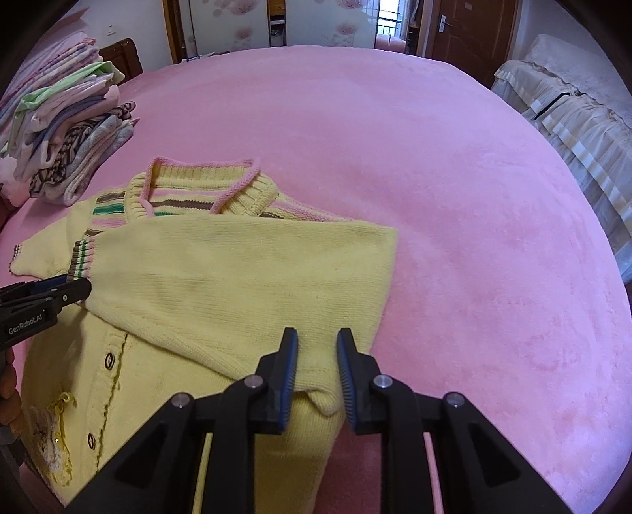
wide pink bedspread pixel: 454,206
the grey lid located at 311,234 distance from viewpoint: Grey lid not visible
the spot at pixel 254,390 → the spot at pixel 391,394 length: 4.7 cm
